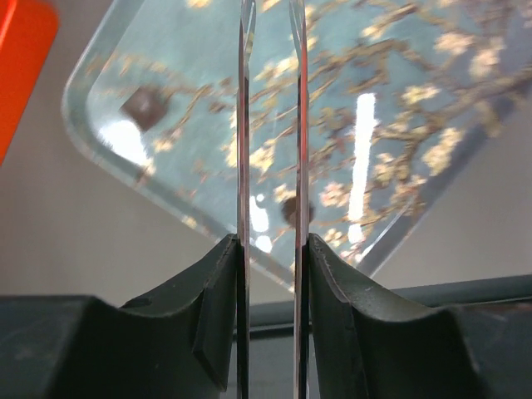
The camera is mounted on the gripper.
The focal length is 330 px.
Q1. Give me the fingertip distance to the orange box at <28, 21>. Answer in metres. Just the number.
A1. 0.236

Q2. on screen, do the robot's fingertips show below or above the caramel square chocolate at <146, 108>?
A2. below

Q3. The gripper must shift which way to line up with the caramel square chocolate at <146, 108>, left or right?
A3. left

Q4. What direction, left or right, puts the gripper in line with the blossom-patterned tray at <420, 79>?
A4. right

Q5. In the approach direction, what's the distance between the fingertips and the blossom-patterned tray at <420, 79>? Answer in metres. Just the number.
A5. 0.175

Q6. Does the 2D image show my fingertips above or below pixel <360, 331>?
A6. above

